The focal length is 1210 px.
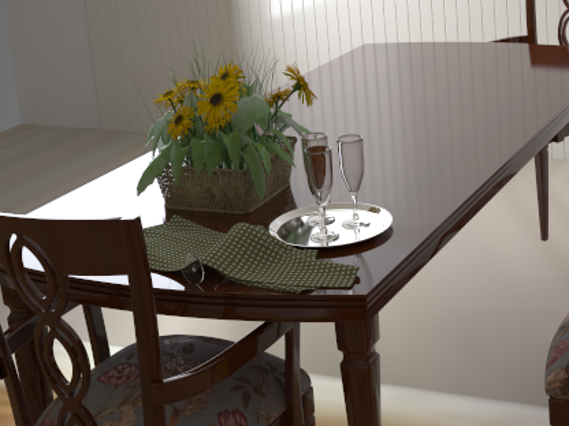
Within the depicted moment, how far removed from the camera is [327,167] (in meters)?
1.89

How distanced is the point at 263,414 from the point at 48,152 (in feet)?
12.1

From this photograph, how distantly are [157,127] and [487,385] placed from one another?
1274mm

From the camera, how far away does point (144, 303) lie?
64.7 inches

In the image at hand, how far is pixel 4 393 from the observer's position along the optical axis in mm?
3291

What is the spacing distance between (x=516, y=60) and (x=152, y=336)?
63.6 inches

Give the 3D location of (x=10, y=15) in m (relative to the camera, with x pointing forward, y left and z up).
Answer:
(5.75, 1.27, 0.93)

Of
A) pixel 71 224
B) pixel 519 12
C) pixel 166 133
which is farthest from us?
pixel 519 12

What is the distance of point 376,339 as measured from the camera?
1.83m

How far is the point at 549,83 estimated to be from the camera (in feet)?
9.00

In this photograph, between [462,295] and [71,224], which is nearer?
[71,224]

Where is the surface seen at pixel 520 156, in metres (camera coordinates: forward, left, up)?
(2.31, -0.45, 0.11)

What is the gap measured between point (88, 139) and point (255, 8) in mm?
1023

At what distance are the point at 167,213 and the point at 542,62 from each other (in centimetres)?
123

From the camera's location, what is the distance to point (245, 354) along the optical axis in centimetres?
179

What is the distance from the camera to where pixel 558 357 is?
1927 millimetres

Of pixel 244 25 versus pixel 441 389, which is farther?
pixel 244 25

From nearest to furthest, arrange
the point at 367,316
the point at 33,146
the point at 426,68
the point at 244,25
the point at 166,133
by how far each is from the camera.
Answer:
the point at 367,316 < the point at 166,133 < the point at 426,68 < the point at 244,25 < the point at 33,146

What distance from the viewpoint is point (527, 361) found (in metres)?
3.13

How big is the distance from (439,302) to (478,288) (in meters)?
0.14

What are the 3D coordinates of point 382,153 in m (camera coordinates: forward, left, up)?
(2.35, -0.19, 0.11)

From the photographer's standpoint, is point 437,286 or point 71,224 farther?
point 437,286

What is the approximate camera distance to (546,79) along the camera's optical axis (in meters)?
2.78
